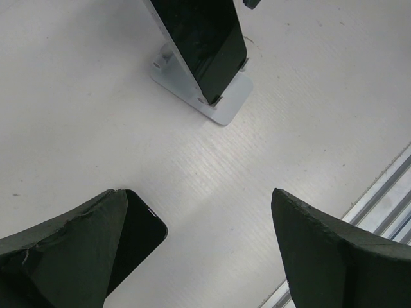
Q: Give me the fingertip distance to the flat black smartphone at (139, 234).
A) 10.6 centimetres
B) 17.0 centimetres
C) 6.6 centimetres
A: B
